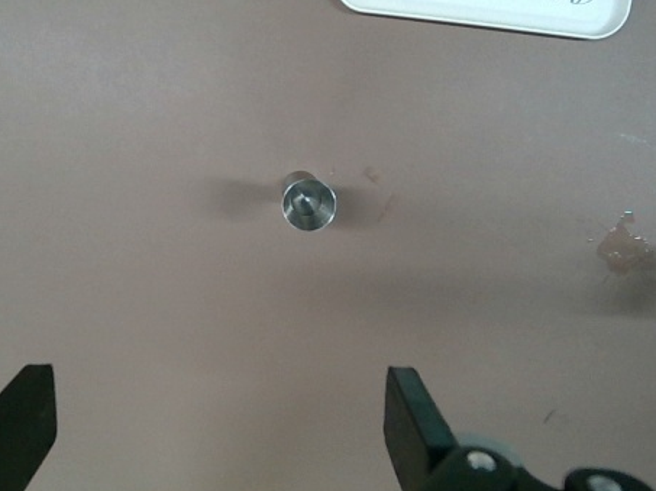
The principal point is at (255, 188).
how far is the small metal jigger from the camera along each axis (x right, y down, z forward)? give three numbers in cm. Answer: (4.8, 1.2, 50.4)
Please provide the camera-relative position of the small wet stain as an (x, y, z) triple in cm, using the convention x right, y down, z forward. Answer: (40.5, 6.7, 61.3)
